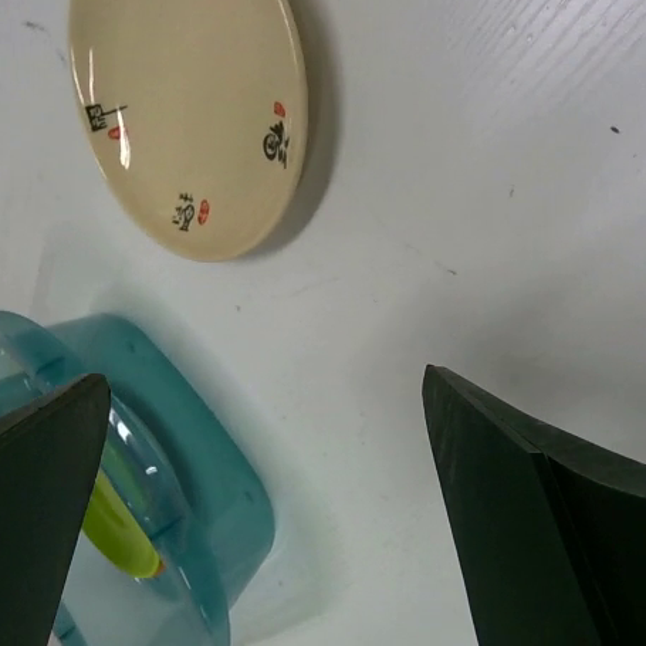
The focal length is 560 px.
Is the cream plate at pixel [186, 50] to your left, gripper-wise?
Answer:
Yes
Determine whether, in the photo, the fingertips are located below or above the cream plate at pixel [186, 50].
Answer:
Below
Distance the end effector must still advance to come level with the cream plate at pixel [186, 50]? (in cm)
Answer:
~16.1 cm
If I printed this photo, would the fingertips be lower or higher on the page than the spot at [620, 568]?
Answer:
Higher
